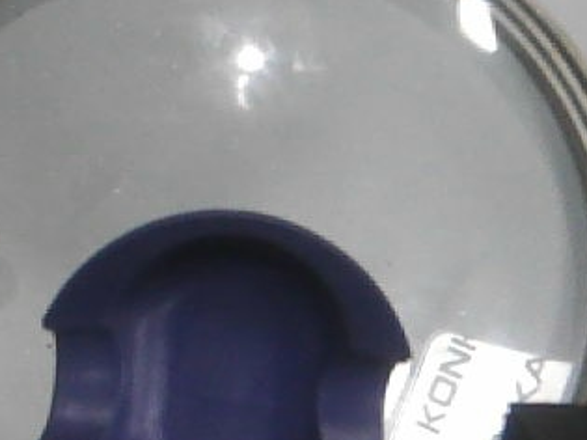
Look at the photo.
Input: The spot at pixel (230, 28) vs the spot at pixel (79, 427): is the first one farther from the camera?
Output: Yes
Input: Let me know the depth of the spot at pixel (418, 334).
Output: Looks like 202 millimetres.
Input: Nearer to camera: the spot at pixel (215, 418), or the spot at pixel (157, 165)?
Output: The spot at pixel (215, 418) is in front.
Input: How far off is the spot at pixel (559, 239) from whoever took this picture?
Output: The spot at pixel (559, 239) sits about 201 millimetres away.
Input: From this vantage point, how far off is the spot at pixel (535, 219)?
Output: Depth: 200 millimetres.
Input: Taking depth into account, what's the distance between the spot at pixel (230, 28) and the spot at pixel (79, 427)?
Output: Looks like 89 millimetres.
